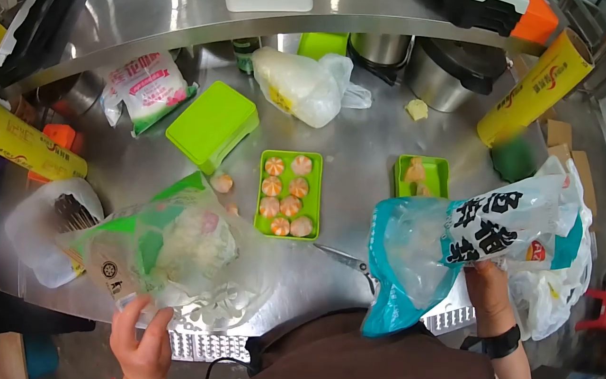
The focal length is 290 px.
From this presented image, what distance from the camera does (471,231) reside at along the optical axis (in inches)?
9.26

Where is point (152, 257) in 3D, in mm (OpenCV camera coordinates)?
(-280, 131, 486)

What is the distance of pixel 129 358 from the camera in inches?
9.60

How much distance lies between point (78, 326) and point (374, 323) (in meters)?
1.59

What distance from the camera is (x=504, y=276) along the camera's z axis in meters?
0.30

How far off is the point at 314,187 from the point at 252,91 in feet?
0.99

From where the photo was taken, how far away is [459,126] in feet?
2.12

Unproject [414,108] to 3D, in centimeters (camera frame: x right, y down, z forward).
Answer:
(26.4, -18.3, 62.6)

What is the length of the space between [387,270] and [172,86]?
0.54m

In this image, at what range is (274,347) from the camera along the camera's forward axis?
0.42 metres

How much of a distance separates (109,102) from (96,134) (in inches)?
3.69

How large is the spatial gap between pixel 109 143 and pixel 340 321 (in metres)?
0.64

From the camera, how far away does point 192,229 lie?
0.54 m

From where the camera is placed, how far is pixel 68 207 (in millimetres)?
477

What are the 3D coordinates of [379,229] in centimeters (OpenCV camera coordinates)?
(10.7, 5.6, 39.5)

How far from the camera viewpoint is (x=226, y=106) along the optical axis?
548 millimetres

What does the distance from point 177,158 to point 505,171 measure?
779 mm

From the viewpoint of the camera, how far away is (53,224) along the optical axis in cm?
45.5
